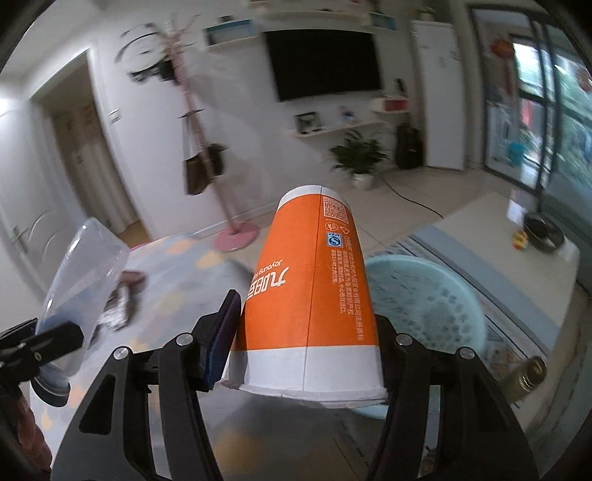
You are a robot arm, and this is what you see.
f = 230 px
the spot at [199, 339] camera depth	3 in
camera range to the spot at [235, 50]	47 in
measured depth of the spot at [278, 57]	51 in
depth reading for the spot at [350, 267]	4 in
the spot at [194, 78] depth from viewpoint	48 in
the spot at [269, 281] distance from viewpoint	4 in
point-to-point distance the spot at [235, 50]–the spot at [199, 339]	74 in
